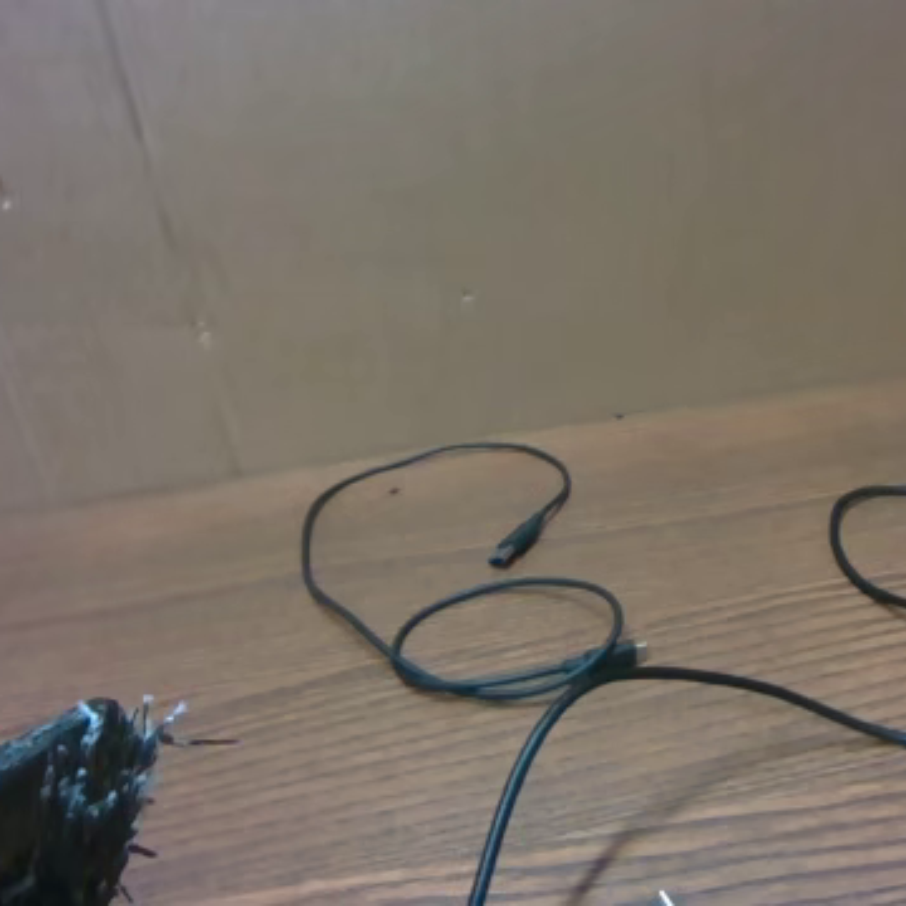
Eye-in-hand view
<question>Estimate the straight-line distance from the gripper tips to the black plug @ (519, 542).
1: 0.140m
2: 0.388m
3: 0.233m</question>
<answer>2: 0.388m</answer>
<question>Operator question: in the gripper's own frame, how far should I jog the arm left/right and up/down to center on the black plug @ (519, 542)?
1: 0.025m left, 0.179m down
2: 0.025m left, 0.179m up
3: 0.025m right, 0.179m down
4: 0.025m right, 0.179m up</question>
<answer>1: 0.025m left, 0.179m down</answer>
